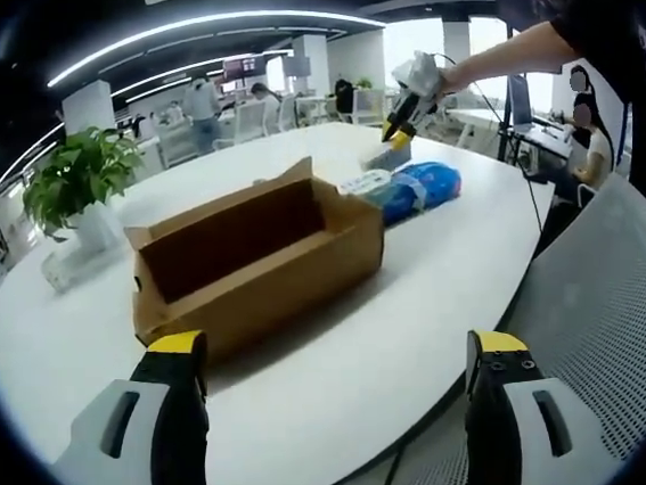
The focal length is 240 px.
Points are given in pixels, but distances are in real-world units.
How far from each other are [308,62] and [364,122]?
1.71 m

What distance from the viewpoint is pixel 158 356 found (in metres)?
0.08

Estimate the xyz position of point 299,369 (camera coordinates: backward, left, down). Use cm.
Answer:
(-21.9, 2.5, 12.8)

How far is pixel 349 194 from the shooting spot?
322 mm

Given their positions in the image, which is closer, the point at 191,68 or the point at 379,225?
the point at 379,225

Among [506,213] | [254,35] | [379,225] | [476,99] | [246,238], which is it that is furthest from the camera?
[254,35]

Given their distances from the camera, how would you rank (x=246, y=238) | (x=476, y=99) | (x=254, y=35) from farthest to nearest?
1. (x=254, y=35)
2. (x=476, y=99)
3. (x=246, y=238)

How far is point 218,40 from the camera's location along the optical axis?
3725mm

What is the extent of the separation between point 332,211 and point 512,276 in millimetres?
295

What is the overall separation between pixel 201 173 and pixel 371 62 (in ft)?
19.87

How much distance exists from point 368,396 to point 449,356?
0.09 metres

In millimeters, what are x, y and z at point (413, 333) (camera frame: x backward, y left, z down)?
(-238, -97, 99)

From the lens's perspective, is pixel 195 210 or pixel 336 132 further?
pixel 336 132

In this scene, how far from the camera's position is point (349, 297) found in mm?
289

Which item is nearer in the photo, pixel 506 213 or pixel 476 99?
pixel 506 213

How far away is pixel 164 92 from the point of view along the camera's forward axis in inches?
170.79

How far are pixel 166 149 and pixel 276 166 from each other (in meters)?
2.77

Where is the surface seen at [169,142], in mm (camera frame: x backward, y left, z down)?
(-2483, 2011, -1259)

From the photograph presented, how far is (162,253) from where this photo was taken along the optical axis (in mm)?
274

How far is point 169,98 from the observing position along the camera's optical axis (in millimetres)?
4484

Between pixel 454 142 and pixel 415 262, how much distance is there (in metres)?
4.07

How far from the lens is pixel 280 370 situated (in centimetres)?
21.9

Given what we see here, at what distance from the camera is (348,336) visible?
0.25 meters
